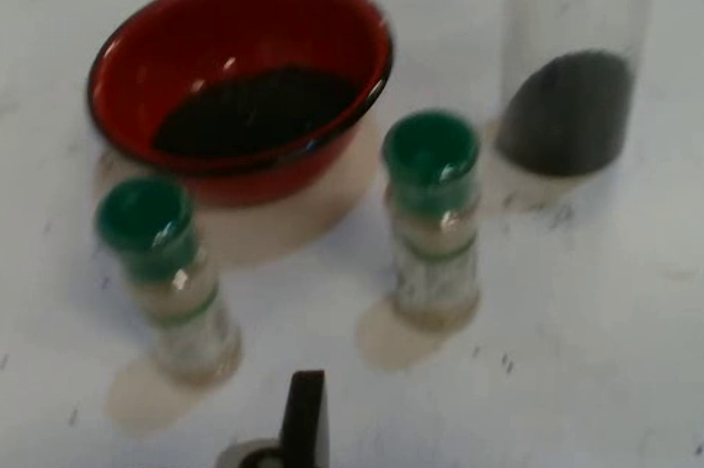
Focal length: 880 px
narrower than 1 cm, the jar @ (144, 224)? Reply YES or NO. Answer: NO
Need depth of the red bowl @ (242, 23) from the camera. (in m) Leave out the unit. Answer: 0.507
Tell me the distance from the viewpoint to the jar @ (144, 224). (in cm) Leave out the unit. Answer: 31.3
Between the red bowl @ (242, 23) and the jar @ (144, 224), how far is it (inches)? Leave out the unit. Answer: 9.0
